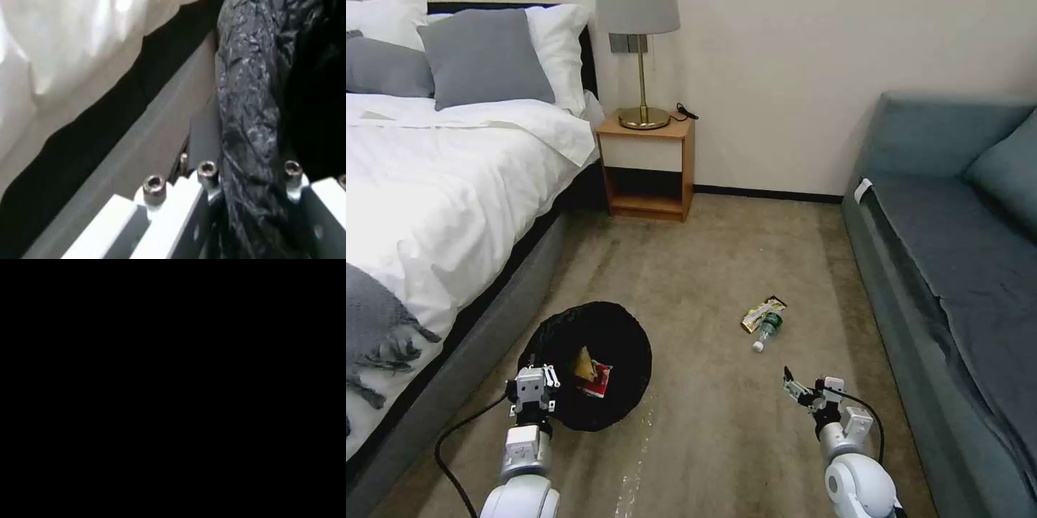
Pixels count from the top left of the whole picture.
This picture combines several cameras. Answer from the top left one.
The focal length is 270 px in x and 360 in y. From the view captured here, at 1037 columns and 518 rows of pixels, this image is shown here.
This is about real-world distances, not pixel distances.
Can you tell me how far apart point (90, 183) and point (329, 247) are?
1.409ft

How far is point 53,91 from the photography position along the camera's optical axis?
0.343 m

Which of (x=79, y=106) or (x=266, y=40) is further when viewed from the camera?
(x=79, y=106)

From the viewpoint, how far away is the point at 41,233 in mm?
402

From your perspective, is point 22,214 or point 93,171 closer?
point 22,214

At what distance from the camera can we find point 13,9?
28.7 centimetres

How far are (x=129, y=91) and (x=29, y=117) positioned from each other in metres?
0.245

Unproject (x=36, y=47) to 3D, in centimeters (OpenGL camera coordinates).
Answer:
(-14.9, 6.9, -31.2)

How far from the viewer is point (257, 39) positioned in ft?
0.372

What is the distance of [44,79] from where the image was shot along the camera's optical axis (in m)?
0.327

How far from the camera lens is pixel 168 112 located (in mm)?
620

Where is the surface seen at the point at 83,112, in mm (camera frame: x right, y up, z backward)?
(-140, 21, -445)

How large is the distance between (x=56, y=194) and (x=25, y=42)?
0.595ft

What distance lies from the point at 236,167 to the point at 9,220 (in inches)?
13.75

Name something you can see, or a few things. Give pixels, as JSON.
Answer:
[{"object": "black bag", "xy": [257, 92]}]

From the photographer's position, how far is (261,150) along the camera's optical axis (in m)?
0.095

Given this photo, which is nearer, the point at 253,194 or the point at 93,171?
the point at 253,194

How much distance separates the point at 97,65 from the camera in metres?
0.386
